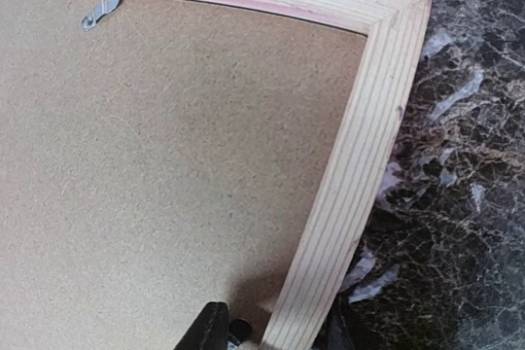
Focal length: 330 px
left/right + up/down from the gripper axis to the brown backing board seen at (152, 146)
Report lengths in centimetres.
Shift 4.4 cm to the left and 3.9 cm up.
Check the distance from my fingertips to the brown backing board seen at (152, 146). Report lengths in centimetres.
It measures 7.1 cm.
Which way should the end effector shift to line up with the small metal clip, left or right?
Left for the small metal clip.
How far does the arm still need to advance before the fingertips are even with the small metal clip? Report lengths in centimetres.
Approx. 7.1 cm.
